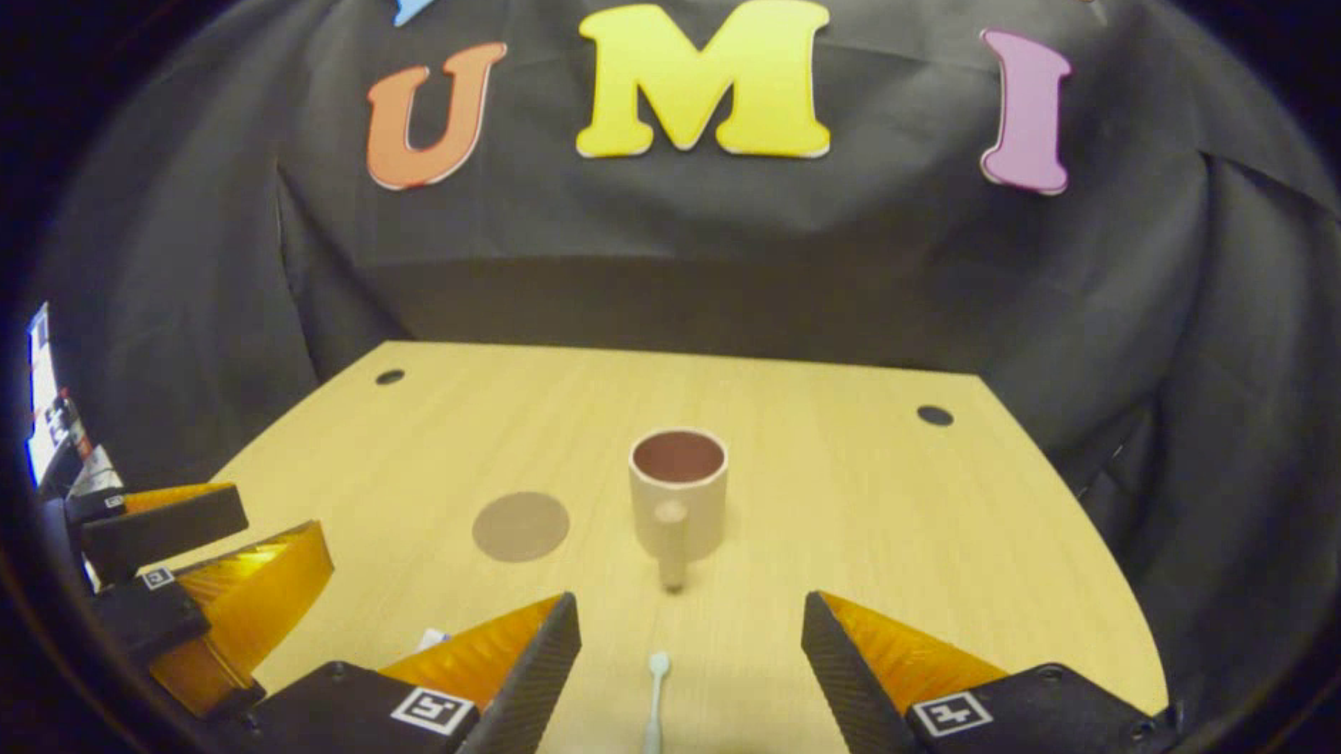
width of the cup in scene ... 0.066 m.
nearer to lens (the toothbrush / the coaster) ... The toothbrush.
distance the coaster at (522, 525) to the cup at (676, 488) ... 0.178 m.
